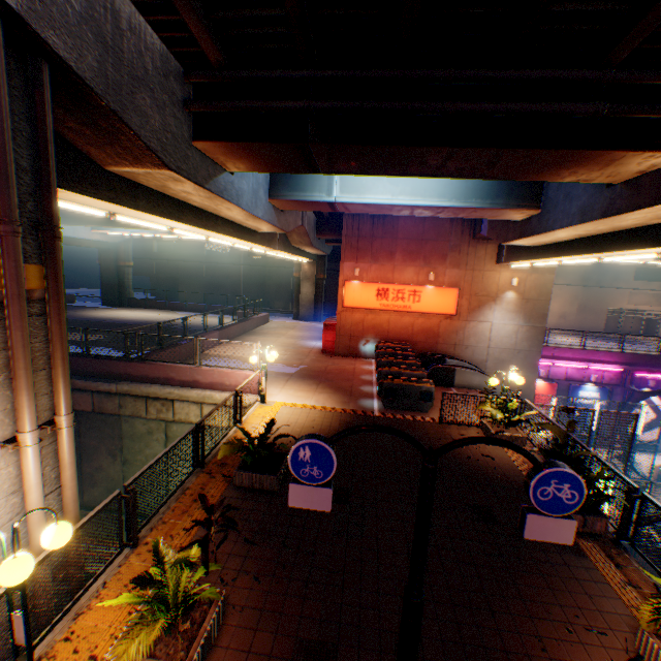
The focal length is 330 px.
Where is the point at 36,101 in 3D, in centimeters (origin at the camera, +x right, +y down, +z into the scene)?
(-368, -287, 414)

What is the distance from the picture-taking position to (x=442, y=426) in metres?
11.7

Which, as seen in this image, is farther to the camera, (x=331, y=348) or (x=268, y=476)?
(x=331, y=348)

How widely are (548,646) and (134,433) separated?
14843 millimetres

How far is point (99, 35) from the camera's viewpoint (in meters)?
4.57

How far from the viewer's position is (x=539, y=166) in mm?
7277

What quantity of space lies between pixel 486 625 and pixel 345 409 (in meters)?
7.93

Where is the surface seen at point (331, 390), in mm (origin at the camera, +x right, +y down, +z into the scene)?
(23, 2654, 14516)

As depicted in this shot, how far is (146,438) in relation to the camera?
14.1m

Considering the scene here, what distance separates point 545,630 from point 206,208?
12091 mm

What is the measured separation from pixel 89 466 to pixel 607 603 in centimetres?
1792

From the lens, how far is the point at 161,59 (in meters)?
5.87

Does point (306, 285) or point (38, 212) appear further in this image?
point (306, 285)

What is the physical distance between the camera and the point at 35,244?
14.6 feet

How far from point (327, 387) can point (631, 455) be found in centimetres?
2173

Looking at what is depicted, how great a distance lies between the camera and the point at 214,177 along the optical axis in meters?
8.11

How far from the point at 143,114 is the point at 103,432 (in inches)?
537

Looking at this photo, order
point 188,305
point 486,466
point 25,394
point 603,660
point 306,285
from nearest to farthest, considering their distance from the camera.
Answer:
1. point 25,394
2. point 603,660
3. point 486,466
4. point 306,285
5. point 188,305

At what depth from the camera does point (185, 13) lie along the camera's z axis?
209 inches

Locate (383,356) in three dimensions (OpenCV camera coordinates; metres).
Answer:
(2.64, 1.31, 16.39)

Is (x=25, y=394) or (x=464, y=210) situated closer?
(x=25, y=394)

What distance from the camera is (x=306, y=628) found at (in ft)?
15.6

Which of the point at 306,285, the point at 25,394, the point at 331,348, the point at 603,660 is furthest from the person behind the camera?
the point at 306,285
